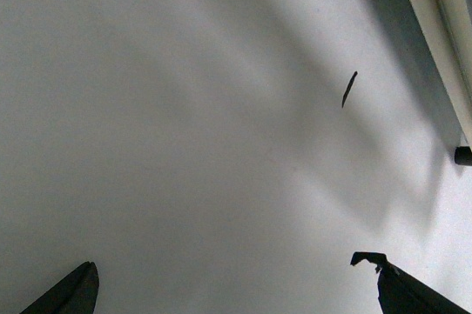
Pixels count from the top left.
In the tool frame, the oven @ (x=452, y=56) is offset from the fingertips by 11.6 cm to the right, 4.2 cm up and 10.2 cm forward.
